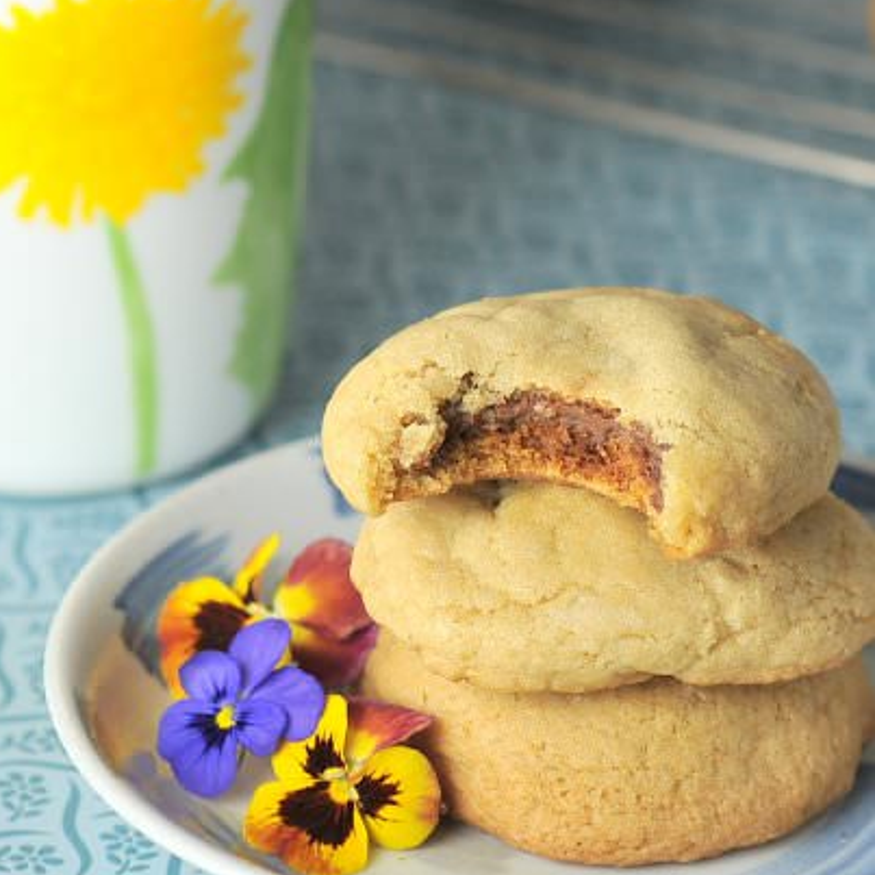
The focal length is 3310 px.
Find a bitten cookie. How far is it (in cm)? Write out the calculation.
Position in the image: (593, 411)
Edge pixels: (333, 394), (837, 428)
Size in the image = √((837 − 333)² + (428 − 394)²) = 505 px
Real size ≈ 6.7 cm
Depth = focal length × real size ÷ size in the image = 3310 × 6.7 ÷ 505 = 43.9 cm
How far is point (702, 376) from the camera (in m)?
0.438
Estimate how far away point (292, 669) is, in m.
0.469
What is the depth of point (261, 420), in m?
0.584
